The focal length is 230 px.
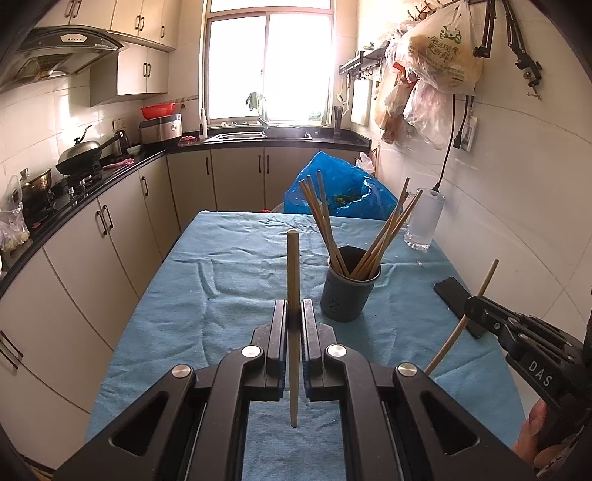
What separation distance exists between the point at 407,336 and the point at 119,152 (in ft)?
6.496

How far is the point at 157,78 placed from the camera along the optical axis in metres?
1.244

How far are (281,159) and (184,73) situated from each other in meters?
1.318

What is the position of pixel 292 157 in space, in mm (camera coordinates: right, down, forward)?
(-13, -603, 1432)

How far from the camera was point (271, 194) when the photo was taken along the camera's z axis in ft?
5.168

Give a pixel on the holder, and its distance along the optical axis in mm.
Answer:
[350, 287], 310 mm

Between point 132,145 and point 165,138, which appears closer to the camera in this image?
point 165,138

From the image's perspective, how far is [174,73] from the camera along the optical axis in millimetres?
1382

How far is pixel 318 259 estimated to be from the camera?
49.3cm

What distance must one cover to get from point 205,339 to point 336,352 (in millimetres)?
299

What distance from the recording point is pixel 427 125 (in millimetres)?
596

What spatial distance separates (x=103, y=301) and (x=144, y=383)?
3.007 feet

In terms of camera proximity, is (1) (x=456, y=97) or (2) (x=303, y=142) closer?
(1) (x=456, y=97)

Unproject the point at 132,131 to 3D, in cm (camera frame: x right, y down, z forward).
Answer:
(-141.0, -101.4, 141.9)

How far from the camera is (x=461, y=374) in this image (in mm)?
254

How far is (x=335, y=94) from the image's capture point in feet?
5.288

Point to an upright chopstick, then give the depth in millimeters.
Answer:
(292, 296), 121 millimeters

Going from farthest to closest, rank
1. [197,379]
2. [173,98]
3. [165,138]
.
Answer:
[173,98]
[165,138]
[197,379]

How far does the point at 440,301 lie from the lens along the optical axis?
1.295 ft
